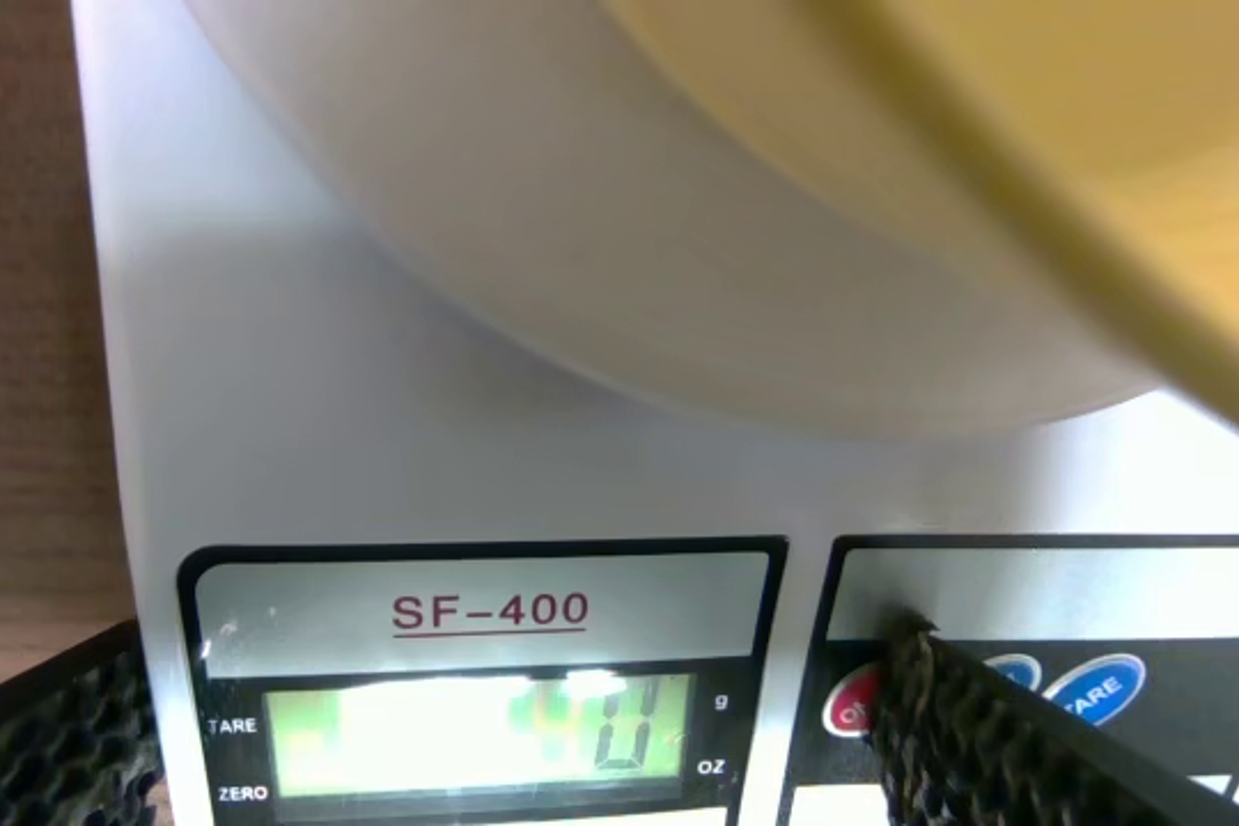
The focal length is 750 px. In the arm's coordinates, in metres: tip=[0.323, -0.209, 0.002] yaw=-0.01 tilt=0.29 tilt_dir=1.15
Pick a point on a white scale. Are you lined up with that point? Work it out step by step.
White scale: pixel (446, 657)
Spot straight below the gripper: (533, 678)
Offset right in the image ≈ -0.011 m
Offset up in the image ≈ 0.007 m
Image right, in the arm's axes = (cos(yaw), sin(yaw)) = (cos(-0.01), sin(-0.01)) = (1.000, -0.010)
Image up, in the arm's axes = (-sin(yaw), cos(yaw)) = (0.010, 1.000)
Move = offset right * image right + offset up * image up = -0.011 * (1.000, -0.010) + 0.007 * (0.010, 1.000) = (-0.011, 0.007) m
New position = tip + move = (0.323, -0.209) + (-0.011, 0.007) = (0.312, -0.202) m
Distance to move = sqrt((-0.011)^2 + 0.007^2) = 0.013 m
Lined up (within 0.02 m)? 0.013 < 0.02, so yes
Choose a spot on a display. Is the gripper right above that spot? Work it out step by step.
Display: pixel (583, 730)
Spot straight below the gripper: (533, 678)
Offset right in the image ≈ 0.006 m
Offset up in the image ≈ -0.005 m
Image right, in the arm's axes = (cos(yaw), sin(yaw)) = (cos(-0.01), sin(-0.01)) = (1.000, -0.010)
Image up, in the arm's axes = (-sin(yaw), cos(yaw)) = (0.010, 1.000)
Move = offset right * image right + offset up * image up = 0.006 * (1.000, -0.010) + (-0.005) * (0.010, 1.000) = (0.006, -0.005) m
New position = tip + move = (0.323, -0.209) + (0.006, -0.005) = (0.329, -0.214) m
Distance to move = sqrt(0.006^2 + (-0.005)^2) = 0.008 m
Lined up (within 0.02 m)? 0.008 < 0.02, so yes
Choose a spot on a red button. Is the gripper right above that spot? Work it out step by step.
Red button: pixel (847, 703)
Spot straight below the gripper: (533, 678)
Offset right in the image ≈ 0.040 m
Offset up in the image ≈ -0.003 m
Image right, in the arm's axes = (cos(yaw), sin(yaw)) = (cos(-0.01), sin(-0.01)) = (1.000, -0.010)
Image up, in the arm's axes = (-sin(yaw), cos(yaw)) = (0.010, 1.000)
Move = offset right * image right + offset up * image up = 0.040 * (1.000, -0.010) + (-0.003) * (0.010, 1.000) = (0.040, -0.003) m
New position = tip + move = (0.323, -0.209) + (0.040, -0.003) = (0.363, -0.212) m
Distance to move = sqrt(0.040^2 + (-0.003)^2) = 0.040 m
Lined up (within 0.02 m)? 0.040 >= 0.02, so no
